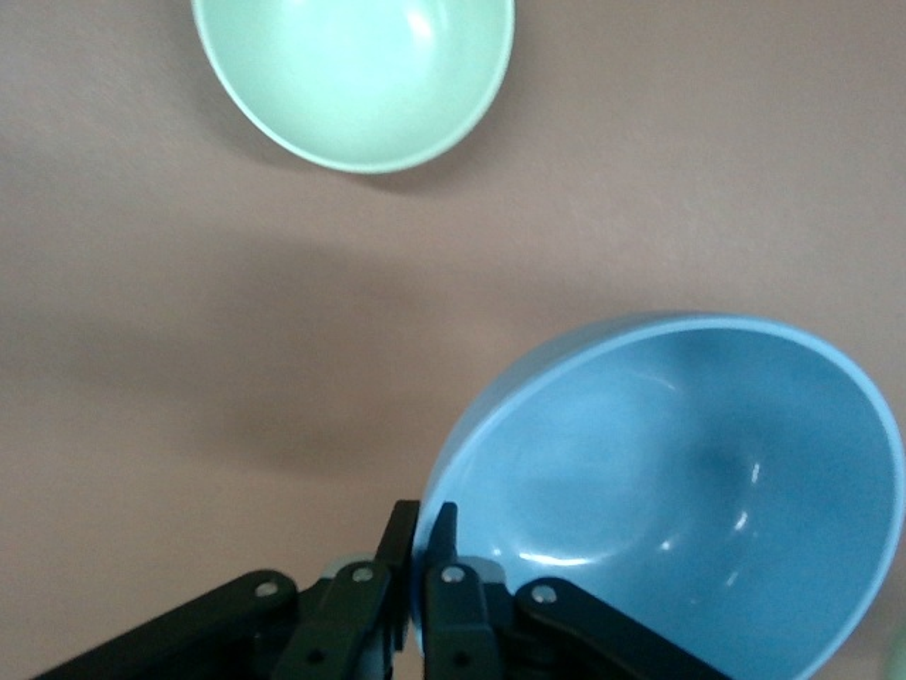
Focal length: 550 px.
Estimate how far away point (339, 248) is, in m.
0.310
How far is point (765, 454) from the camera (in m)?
0.169
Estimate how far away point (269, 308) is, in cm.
31.2
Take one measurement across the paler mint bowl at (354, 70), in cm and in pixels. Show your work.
Physical span: about 12.0 cm
Edges: (224, 87), (499, 87)
Span in the image = 499 - 224 = 275 px
